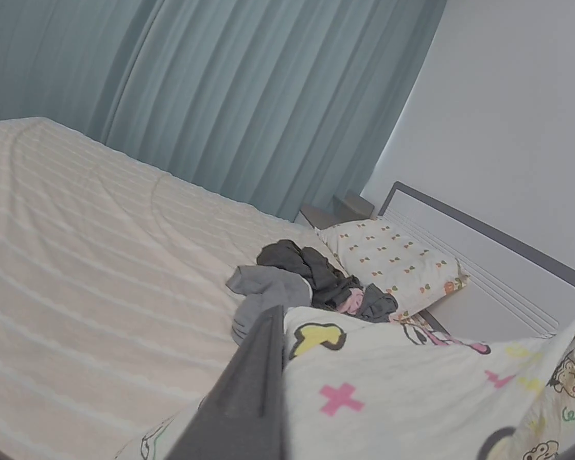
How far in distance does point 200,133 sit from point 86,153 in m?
0.660

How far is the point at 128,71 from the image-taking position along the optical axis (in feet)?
3.829

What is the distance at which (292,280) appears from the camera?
700mm

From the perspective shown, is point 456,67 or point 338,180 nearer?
point 456,67

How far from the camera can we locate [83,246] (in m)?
0.538

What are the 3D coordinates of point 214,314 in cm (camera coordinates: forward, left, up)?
(59.2, 16.2, -19.5)

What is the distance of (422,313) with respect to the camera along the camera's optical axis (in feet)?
3.539

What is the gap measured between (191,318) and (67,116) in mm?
1504

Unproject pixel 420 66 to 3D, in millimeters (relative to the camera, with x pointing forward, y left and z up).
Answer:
(1536, -964, 1116)

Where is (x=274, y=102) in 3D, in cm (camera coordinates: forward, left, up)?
(146.0, 8.0, 75.3)

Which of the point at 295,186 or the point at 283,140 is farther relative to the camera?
the point at 295,186

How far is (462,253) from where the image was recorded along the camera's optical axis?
984 mm

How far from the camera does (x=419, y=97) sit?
151.1 cm

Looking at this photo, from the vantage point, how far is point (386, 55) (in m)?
1.468

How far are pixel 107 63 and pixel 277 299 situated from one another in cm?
153.2

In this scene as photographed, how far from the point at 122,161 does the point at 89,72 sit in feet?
2.191

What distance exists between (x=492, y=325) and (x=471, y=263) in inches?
9.90

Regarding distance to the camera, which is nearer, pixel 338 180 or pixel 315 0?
pixel 315 0

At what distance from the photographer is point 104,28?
1.021 m

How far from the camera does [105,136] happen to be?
1.289 metres

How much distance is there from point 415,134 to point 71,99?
210.3 cm
